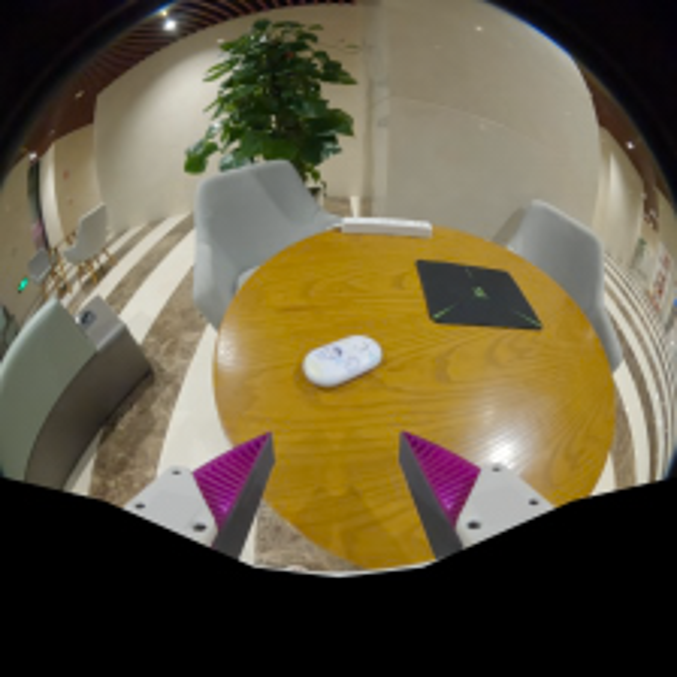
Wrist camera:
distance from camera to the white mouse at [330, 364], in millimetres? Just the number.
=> 322
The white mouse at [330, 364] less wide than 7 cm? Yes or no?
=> yes
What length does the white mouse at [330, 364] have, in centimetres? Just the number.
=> 10.2
